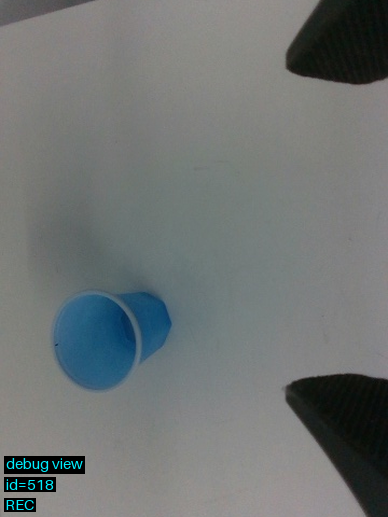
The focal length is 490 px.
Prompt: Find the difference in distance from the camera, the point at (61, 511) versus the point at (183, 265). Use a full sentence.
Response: From the camera, the point at (61, 511) is more distant than the point at (183, 265) by 2.4 in.

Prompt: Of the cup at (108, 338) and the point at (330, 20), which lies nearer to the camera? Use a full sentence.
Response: In the depth comparison of the cup at (108, 338) and the point at (330, 20), the closer one is the point at (330, 20).

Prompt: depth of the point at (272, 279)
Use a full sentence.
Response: Along the camera's viewing axis, the point at (272, 279) is 14.5 in out.

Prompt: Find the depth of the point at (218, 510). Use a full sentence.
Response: Seen from the camera, the point at (218, 510) lies at a depth of 15.5 in.

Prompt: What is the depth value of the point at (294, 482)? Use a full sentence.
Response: The point at (294, 482) appears at a camera distance of 14.5 in.

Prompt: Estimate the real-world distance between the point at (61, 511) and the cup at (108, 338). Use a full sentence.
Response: The distance from the point at (61, 511) to the cup at (108, 338) is 7.5 in.

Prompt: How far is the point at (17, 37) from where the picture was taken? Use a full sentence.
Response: From the viewpoint of this photo, the point at (17, 37) is 18.0 in away.

